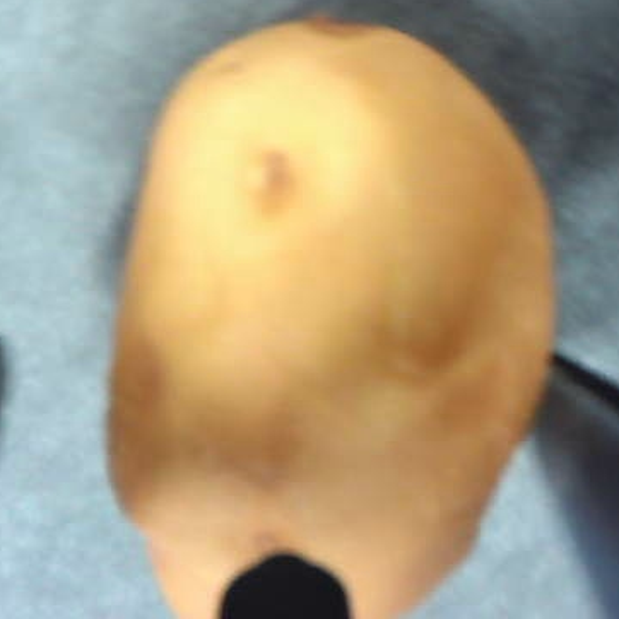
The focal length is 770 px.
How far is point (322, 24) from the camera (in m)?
0.104
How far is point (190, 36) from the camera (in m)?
0.132
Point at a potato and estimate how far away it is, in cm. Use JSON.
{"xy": [336, 318], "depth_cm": 8.9}
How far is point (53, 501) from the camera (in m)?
0.168
